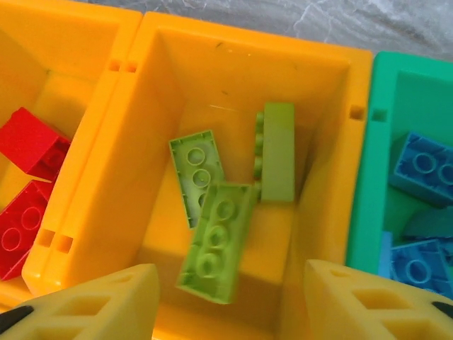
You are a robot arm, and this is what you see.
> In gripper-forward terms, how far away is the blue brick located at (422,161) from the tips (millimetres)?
90 mm
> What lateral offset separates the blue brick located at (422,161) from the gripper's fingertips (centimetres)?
12.3 cm to the right
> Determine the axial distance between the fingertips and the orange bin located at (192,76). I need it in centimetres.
11.4 cm
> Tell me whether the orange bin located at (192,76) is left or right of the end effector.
left
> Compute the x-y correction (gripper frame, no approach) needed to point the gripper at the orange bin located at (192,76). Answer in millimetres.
23 mm to the left, 51 mm up
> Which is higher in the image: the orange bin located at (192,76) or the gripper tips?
the orange bin located at (192,76)
